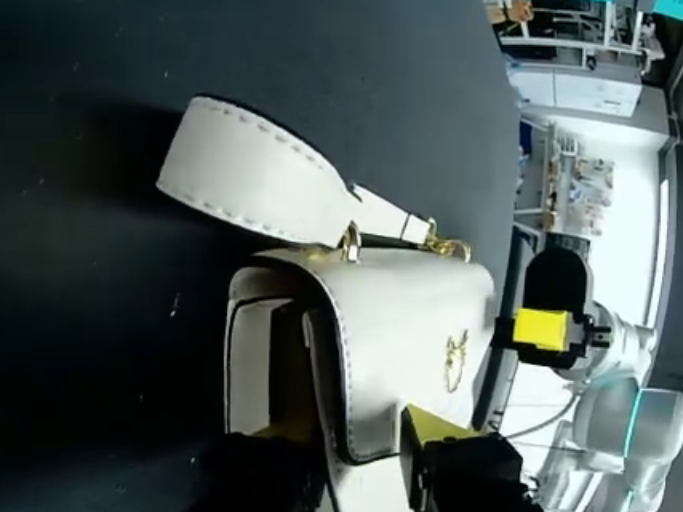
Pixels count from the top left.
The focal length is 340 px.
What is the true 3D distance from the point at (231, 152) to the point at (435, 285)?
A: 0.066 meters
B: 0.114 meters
B
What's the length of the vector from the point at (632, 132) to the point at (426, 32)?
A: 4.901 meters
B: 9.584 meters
A
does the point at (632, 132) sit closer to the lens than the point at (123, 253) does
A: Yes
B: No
B
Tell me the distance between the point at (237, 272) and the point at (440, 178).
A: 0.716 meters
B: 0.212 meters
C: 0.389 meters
B
